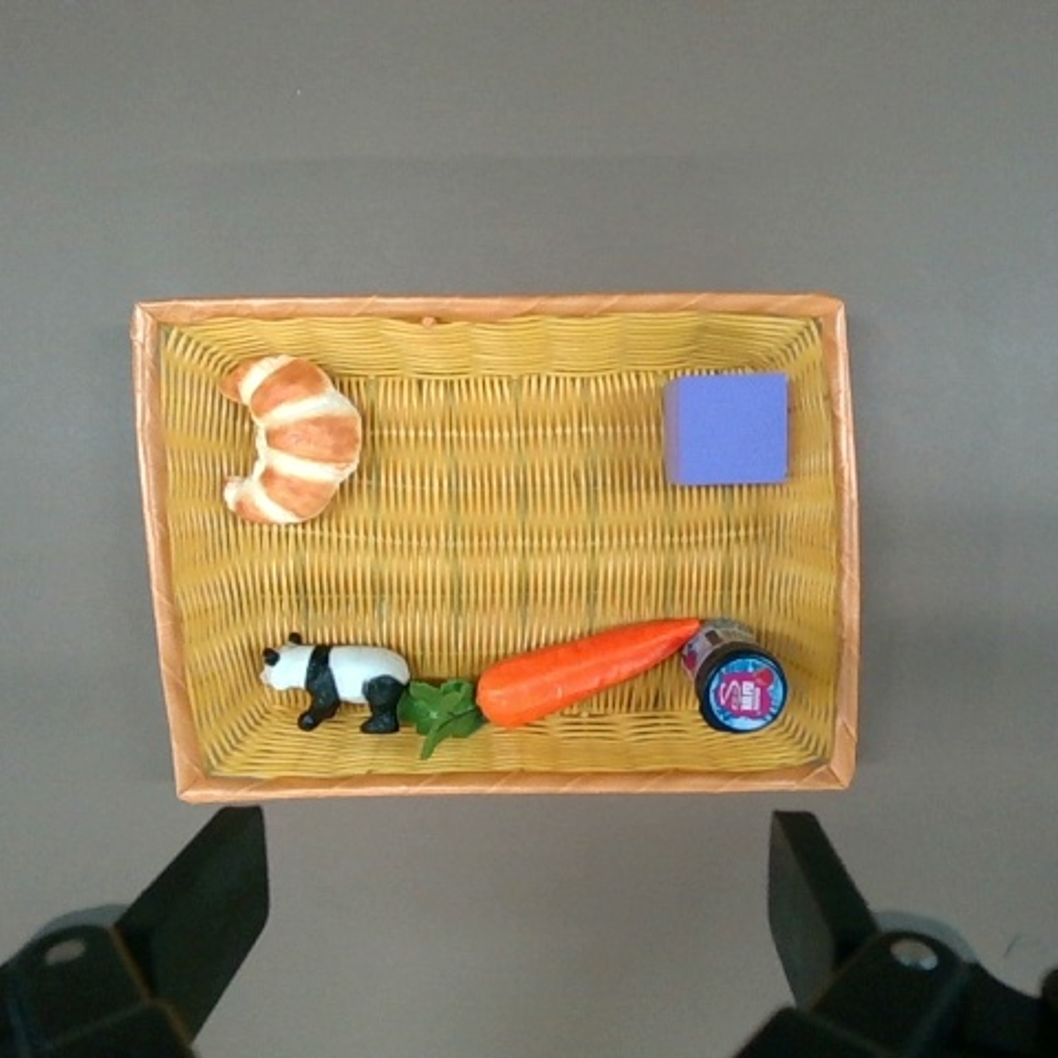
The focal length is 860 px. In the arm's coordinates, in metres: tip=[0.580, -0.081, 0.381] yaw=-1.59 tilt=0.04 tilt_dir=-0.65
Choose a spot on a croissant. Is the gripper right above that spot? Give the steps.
Croissant: pixel (307, 419)
Going straight down, the gripper lands at: (543, 602)
Offset right in the image ≈ -0.130 m
Offset up in the image ≈ 0.114 m
Image right, in the arm's axes = (cos(yaw), sin(yaw)) = (cos(-1.59), sin(-1.59)) = (-0.019, -1.000)
Image up, in the arm's axes = (-sin(yaw), cos(yaw)) = (1.000, -0.019)
Move = offset right · image right + offset up · image up = -0.130 · (-0.019, -1.000) + 0.114 · (1.000, -0.019) = (0.116, 0.128) m
Target = tip + move = (0.580, -0.081) + (0.116, 0.128) = (0.696, 0.047) m
Distance to move = √(0.116² + 0.128²) = 0.173 m
Lined up (within 0.02 m)? 0.173 ≥ 0.02, so no
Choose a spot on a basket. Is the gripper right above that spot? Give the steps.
Basket: pixel (508, 519)
Going straight down, the gripper lands at: (543, 602)
Offset right in the image ≈ -0.020 m
Offset up in the image ≈ 0.054 m
Image right, in the arm's axes = (cos(yaw), sin(yaw)) = (cos(-1.59), sin(-1.59)) = (-0.019, -1.000)
Image up, in the arm's axes = (-sin(yaw), cos(yaw)) = (1.000, -0.019)
Move = offset right · image right + offset up · image up = -0.020 · (-0.019, -1.000) + 0.054 · (1.000, -0.019) = (0.054, 0.019) m
Target = tip + move = (0.580, -0.081) + (0.054, 0.019) = (0.634, -0.062) m
Distance to move = √(0.054² + 0.019²) = 0.057 m
Lined up (within 0.02 m)? 0.057 ≥ 0.02, so no
